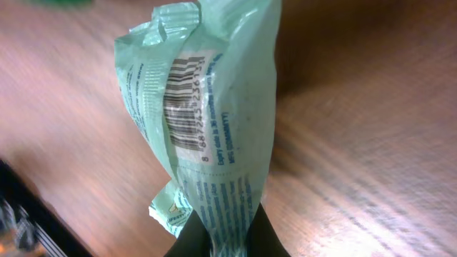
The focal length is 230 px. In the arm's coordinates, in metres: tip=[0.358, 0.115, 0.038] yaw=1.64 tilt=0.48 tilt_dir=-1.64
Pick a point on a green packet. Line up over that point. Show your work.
Green packet: pixel (196, 71)
Where the gripper would land: (265, 160)
Offset right in the image ≈ -0.002 m
Offset up in the image ≈ 0.058 m
Image right, in the arm's axes = (cos(yaw), sin(yaw)) = (cos(1.64), sin(1.64)) = (-0.069, 0.998)
Image up, in the arm's axes = (-sin(yaw), cos(yaw)) = (-0.998, -0.069)
Move = offset right × image right + offset up × image up = -0.002 × (-0.069, 0.998) + 0.058 × (-0.998, -0.069) = (-0.058, -0.006) m
New position = tip + move = (0.358, 0.115) + (-0.058, -0.006) = (0.300, 0.109) m
Distance to move = √((-0.058)² + (-0.006)²) = 0.058 m
Lined up before moving (within 0.02 m)? 0.058 ≥ 0.02, so no
